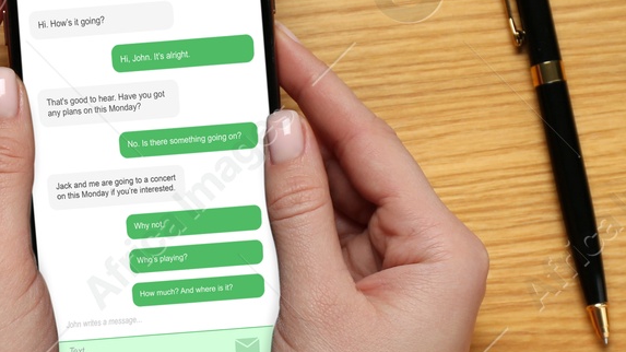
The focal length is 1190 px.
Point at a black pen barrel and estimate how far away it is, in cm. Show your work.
Location: (574, 188)
Endpoints: (548, 81), (598, 302)
Size in the image = √((598 − 548)² + (302 − 81)²) = 227 px
Physical size ≈ 6.6 cm
Depth = focal length × physical size / size in the image = 1190 × 6.6 / 227 = 34.6 cm
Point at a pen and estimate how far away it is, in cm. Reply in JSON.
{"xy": [547, 89], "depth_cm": 35.1}
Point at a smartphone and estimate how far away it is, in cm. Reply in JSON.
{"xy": [149, 112], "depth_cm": 32.9}
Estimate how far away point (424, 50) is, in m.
0.36
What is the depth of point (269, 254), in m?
0.33
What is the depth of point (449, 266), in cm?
32.2
